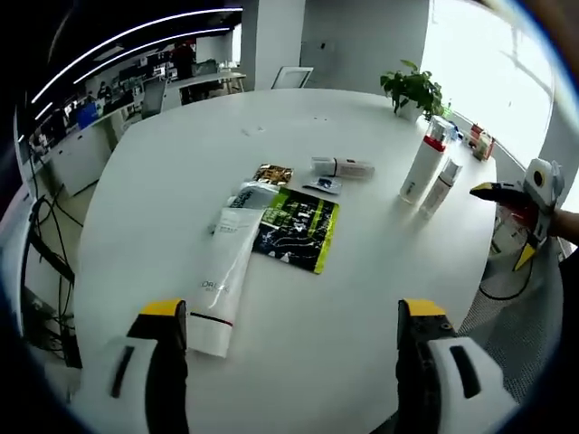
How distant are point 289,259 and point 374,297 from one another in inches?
4.26

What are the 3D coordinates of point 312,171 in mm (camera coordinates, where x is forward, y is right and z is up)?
(343, 36, 83)

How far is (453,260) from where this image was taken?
0.223 m

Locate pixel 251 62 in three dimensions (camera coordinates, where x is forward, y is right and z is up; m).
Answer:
(2.003, -0.578, 2.173)

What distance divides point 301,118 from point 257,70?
2.352 meters

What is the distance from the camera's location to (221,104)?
0.674 meters

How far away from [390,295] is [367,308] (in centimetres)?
3.6

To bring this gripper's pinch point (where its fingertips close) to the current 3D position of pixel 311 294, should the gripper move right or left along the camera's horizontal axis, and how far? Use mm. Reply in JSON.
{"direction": "right", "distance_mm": 23}

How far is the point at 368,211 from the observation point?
28.4cm

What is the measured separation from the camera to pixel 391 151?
45.1cm

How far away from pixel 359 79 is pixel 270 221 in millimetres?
3011

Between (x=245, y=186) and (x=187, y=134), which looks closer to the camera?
(x=245, y=186)

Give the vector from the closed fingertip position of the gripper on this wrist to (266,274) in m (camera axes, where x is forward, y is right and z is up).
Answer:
(0.080, -0.027, -0.014)

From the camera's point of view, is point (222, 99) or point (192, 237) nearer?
point (192, 237)

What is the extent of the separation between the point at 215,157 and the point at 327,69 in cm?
326.5

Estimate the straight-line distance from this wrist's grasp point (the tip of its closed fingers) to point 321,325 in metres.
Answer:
0.080

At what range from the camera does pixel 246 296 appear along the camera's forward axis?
185mm

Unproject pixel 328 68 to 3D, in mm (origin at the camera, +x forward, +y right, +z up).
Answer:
(2463, 608, 2503)

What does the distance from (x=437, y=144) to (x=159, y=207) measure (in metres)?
0.454

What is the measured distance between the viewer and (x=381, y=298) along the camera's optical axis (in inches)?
7.41

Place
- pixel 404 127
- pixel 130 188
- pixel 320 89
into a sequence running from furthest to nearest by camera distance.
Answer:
pixel 320 89
pixel 404 127
pixel 130 188

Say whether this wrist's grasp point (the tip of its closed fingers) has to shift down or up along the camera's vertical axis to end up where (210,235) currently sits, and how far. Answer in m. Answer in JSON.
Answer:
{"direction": "up", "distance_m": 0.026}

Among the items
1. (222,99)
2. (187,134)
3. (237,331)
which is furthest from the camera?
(222,99)

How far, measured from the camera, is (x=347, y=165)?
319mm

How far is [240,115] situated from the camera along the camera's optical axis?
0.556 metres

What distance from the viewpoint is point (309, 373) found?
0.436 ft

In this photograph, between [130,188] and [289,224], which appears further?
[130,188]
